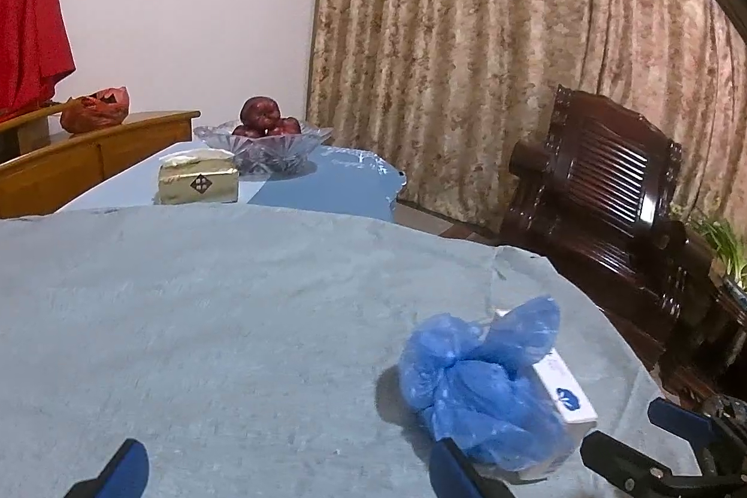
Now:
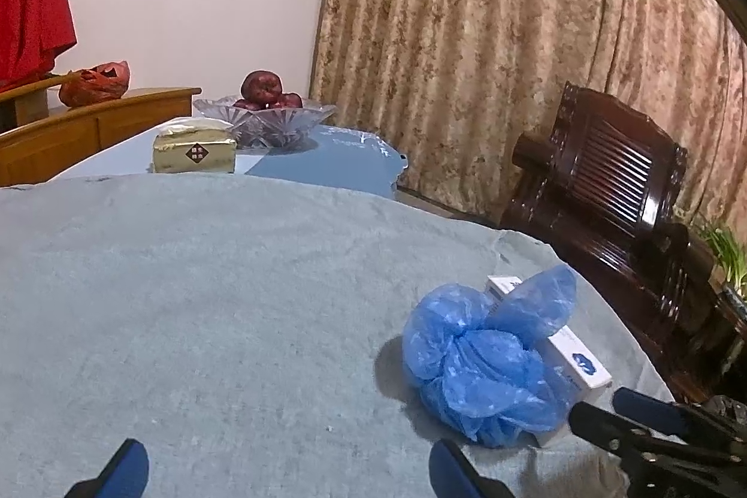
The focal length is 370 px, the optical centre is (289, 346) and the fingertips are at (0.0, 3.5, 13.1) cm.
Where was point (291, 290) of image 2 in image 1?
[296, 320]
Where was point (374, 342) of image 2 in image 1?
[376, 368]
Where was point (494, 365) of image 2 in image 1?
[481, 395]
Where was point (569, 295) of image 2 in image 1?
[552, 324]
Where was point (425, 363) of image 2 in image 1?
[417, 394]
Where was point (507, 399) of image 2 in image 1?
[493, 429]
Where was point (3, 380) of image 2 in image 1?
[27, 413]
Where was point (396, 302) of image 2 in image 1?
[396, 327]
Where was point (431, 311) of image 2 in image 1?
[422, 345]
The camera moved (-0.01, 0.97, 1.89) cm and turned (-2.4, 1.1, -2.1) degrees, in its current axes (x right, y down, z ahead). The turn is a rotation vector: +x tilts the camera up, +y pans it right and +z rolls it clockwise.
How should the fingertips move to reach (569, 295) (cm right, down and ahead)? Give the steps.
Same point in image 1: (552, 324)
Lens distortion: too large to triangulate
Depth by eye ≈ 13.6 cm
Right of the camera ≈ 13.2 cm
Down from the camera ≈ -2.4 cm
From the fingertips = (right, down, depth) − fingertips = (13.2, -2.4, 13.6) − (0.0, 3.5, 13.1) = (13.2, -5.9, 0.5) cm
Between the fingers? no
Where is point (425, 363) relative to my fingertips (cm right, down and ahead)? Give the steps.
Same point in image 1: (417, 394)
Lens distortion: too large to triangulate
Depth by eye ≈ 18.9 cm
Right of the camera ≈ 7.3 cm
Down from the camera ≈ 0.9 cm
From the fingertips = (right, down, depth) − fingertips = (7.3, 0.9, 18.9) − (0.0, 3.5, 13.1) = (7.3, -2.6, 5.8) cm
Between the fingers? no
